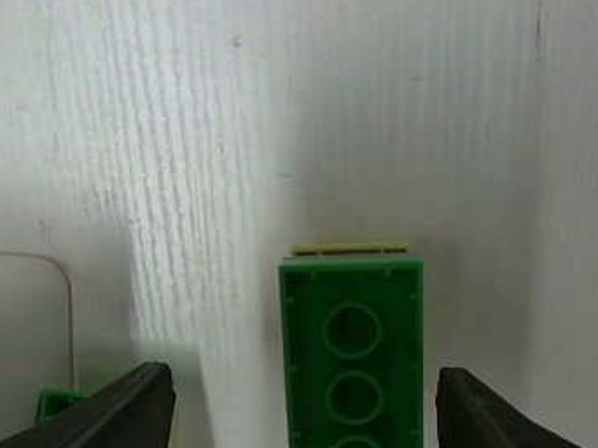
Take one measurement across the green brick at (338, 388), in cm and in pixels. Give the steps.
True size ~ 3.1 cm
Endpoints: (287, 388), (422, 388)
Size in pixels = 422 - 287 = 135 px
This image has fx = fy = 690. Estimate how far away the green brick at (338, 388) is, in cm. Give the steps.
Depth = focal length * true size / size in pixels = 690 * 3.1 / 135 = 15.8 cm
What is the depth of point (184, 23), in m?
0.18
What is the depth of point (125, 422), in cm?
11.9
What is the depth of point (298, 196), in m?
0.20
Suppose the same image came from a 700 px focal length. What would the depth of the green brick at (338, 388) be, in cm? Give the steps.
Depth = focal length * true size / size in pixels = 700 * 3.1 / 135 = 16.1 cm
